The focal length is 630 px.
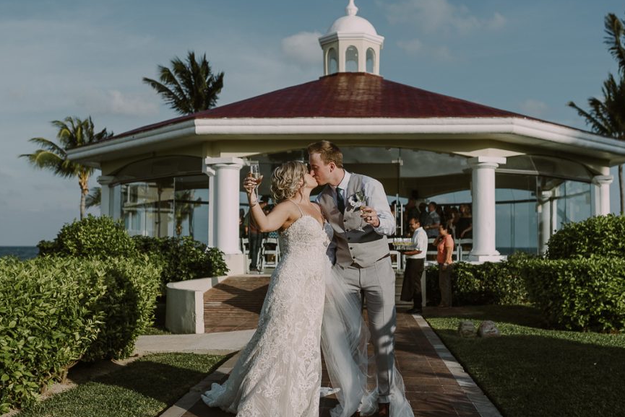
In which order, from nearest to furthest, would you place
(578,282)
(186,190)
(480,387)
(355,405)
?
(355,405) → (480,387) → (578,282) → (186,190)

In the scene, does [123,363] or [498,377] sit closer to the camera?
[498,377]

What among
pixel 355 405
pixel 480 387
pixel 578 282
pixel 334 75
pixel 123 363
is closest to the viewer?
pixel 355 405

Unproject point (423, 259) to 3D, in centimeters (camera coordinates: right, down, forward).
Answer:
(220, 101, 1246)

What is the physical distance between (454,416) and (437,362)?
2.41 metres

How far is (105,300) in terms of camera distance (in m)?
7.56

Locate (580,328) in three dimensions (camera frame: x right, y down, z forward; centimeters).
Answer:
(440, 198, 1031)

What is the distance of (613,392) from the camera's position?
5.86 meters

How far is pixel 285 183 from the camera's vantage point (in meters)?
5.01

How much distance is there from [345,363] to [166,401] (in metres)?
1.91

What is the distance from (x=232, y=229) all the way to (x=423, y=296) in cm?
525

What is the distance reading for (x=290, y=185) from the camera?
5009 millimetres

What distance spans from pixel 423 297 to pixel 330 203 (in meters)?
9.67

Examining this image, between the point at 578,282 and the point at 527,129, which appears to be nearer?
the point at 578,282

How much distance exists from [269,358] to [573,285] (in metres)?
6.95

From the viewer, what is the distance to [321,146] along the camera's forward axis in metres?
5.03

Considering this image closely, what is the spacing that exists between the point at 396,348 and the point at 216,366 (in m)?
2.52

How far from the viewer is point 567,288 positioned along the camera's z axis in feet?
33.7

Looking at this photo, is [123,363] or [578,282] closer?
[123,363]

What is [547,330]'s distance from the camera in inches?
402

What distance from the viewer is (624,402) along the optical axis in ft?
18.3

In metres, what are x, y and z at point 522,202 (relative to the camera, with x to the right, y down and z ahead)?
(6.03, -0.18, 18.08)

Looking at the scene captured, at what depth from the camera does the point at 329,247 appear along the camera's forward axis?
526cm
